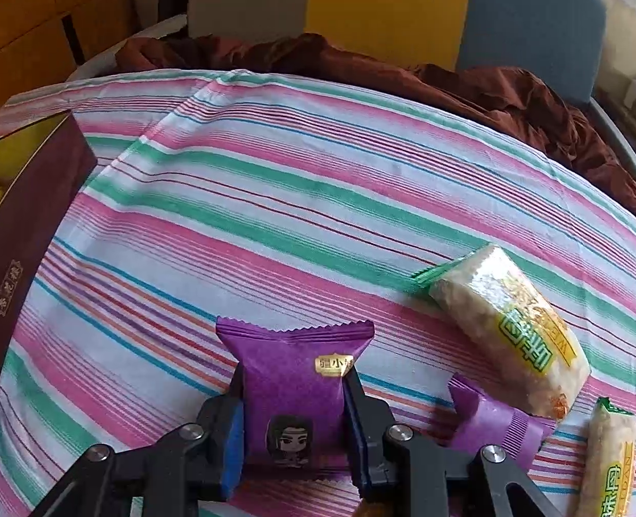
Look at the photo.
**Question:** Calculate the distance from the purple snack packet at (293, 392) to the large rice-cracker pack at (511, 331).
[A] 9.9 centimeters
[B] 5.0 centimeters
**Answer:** [A]

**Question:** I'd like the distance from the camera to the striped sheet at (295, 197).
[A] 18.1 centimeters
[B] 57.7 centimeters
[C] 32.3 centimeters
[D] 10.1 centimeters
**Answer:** [A]

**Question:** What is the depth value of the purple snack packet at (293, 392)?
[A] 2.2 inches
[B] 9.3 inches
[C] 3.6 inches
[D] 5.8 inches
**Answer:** [C]

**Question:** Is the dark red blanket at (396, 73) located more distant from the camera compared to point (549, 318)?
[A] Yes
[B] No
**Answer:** [A]

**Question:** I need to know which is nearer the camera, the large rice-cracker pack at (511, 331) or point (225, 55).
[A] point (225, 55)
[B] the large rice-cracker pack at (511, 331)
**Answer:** [B]

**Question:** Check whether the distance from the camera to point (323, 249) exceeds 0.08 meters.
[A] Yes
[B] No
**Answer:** [A]

